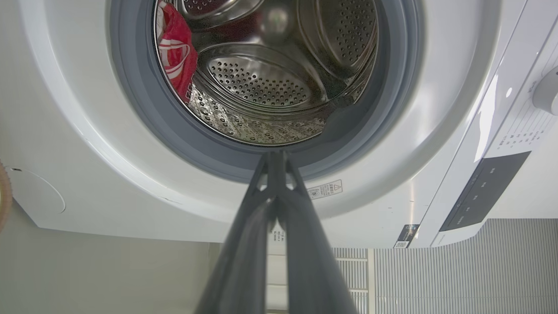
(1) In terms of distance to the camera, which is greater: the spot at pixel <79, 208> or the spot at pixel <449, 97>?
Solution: The spot at pixel <79, 208>.
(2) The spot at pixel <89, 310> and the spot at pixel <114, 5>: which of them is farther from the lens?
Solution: The spot at pixel <89, 310>.
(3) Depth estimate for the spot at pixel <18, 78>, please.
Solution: 278mm.
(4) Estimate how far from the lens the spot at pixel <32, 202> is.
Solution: 419mm.
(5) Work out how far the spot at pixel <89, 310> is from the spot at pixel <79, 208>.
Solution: 416mm.
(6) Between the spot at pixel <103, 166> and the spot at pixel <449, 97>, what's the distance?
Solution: 458mm.
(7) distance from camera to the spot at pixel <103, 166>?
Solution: 349mm.
